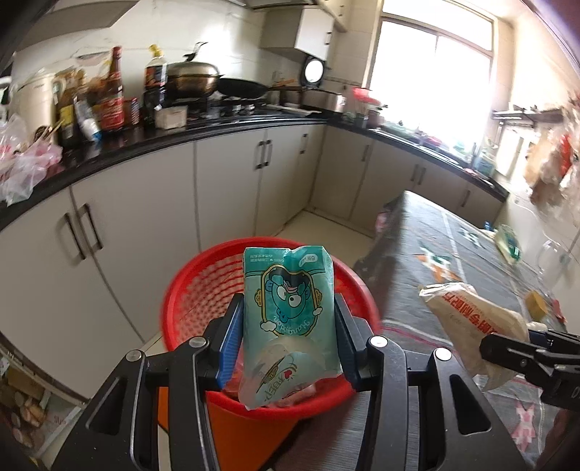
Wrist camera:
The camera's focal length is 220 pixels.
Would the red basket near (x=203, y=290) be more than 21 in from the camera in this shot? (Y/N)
N
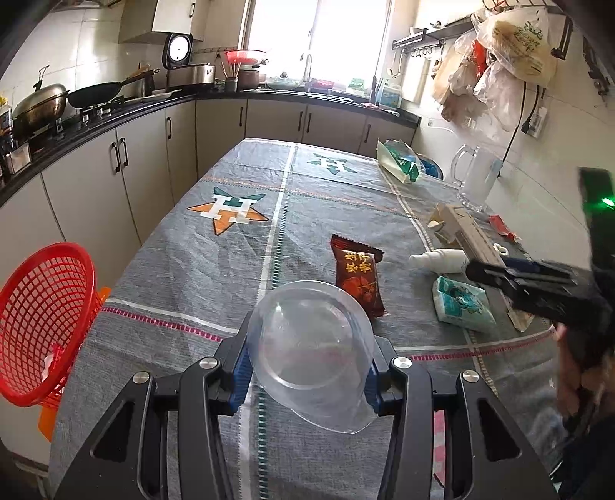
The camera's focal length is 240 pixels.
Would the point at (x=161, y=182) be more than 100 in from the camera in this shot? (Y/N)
N
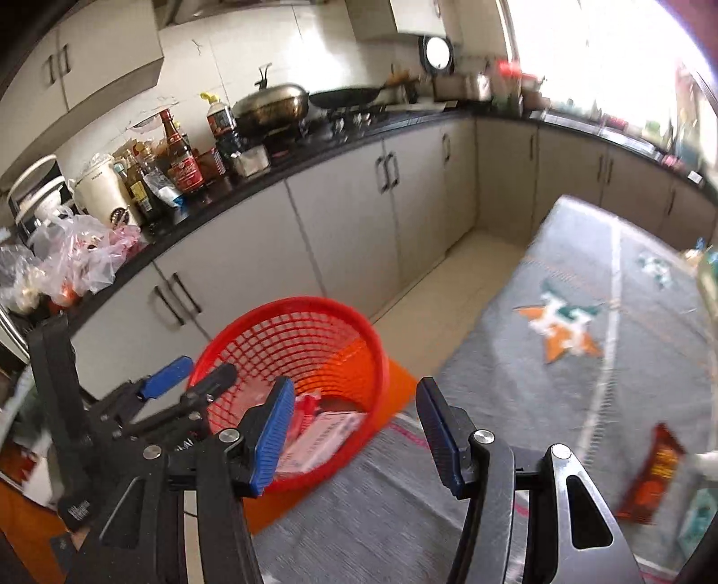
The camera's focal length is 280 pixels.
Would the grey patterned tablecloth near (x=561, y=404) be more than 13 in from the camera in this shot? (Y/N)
N
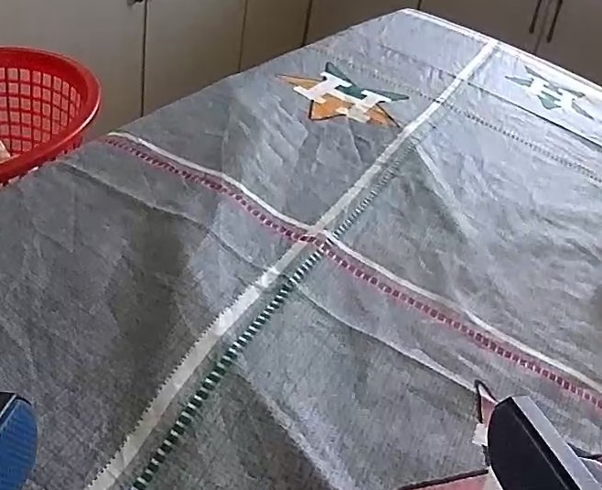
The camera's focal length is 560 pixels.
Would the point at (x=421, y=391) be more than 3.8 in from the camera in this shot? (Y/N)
Y
